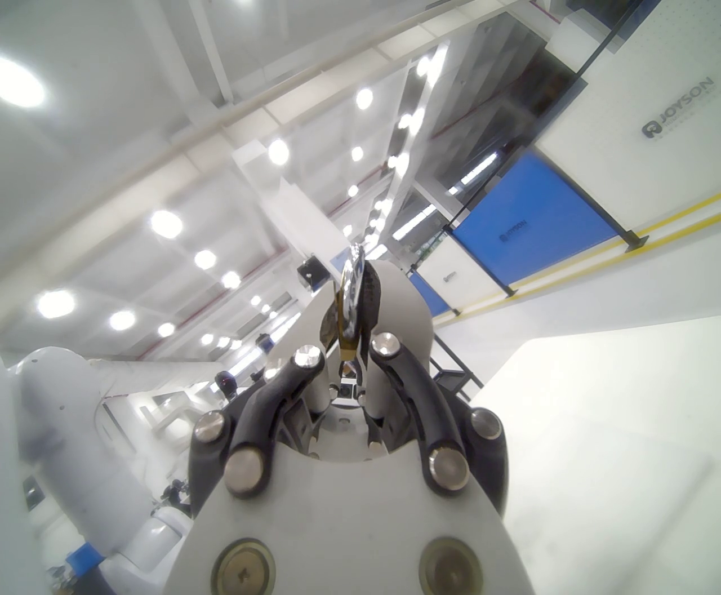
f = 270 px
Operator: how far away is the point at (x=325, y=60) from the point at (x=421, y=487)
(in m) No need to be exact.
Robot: 3.2m
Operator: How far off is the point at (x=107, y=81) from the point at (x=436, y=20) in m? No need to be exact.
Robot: The distance is about 3.0m.
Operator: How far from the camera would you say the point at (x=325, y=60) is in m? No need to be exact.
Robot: About 2.4m.
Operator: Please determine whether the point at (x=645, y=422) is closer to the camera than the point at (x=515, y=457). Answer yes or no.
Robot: yes
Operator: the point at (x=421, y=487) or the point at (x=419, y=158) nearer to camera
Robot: It's the point at (x=421, y=487).
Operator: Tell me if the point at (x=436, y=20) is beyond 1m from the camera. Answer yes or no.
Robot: yes
